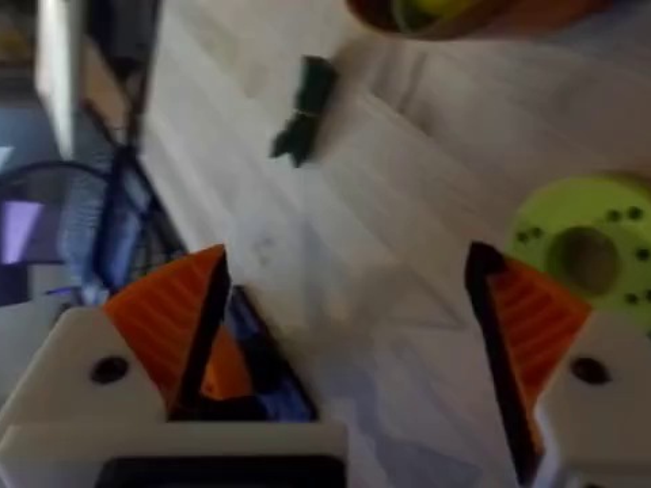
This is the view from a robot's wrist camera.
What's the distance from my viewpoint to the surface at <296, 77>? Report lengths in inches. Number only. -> 18.5
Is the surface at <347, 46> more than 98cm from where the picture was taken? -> No
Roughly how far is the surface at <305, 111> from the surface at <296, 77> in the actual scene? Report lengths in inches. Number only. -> 2.2
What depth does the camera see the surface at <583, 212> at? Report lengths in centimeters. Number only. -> 23.6
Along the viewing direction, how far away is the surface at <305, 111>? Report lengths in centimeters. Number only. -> 43.3
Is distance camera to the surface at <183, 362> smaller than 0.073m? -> No
